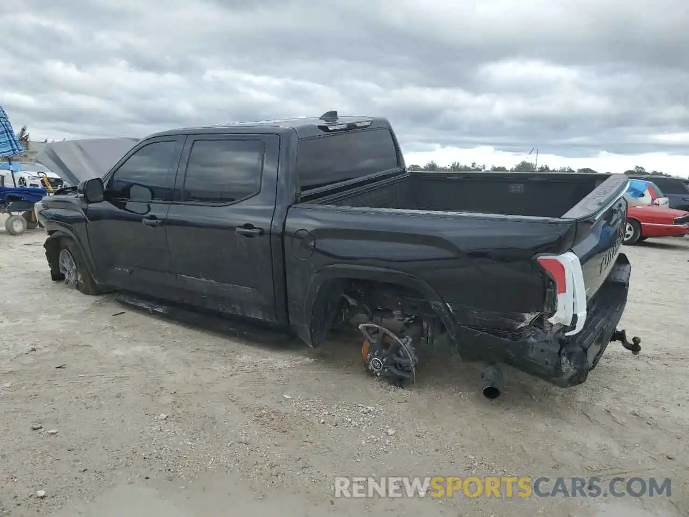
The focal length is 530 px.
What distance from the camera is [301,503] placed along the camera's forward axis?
8.43ft

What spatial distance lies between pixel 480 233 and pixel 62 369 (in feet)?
10.6

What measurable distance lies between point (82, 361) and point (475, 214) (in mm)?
3191

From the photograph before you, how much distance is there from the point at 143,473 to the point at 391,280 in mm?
1754

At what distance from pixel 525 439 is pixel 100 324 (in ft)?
12.7

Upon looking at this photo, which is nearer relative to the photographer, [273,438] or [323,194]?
[273,438]

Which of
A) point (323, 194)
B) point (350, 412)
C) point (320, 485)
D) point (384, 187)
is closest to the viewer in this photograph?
point (320, 485)

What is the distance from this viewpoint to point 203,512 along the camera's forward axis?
98.5 inches

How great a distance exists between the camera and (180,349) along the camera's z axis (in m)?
4.41

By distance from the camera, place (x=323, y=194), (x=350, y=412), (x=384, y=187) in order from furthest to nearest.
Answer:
(x=384, y=187) > (x=323, y=194) > (x=350, y=412)

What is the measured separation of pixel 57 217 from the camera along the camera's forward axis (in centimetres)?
566

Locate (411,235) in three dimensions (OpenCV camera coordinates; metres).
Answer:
(0.41, -0.14, 3.26)

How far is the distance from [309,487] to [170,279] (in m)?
2.56

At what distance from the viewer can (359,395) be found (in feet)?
11.9

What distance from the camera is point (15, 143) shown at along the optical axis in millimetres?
13398

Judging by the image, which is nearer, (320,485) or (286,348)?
(320,485)

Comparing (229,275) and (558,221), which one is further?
(229,275)

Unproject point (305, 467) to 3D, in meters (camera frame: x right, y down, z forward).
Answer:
(-0.21, 1.11, 2.85)

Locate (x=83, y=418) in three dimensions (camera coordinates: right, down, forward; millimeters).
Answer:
(-1623, 993, 3322)

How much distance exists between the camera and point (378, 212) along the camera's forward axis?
343 cm

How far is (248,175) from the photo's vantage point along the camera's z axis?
405cm

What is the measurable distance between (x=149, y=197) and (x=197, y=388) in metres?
1.85

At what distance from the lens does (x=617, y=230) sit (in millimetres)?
3826
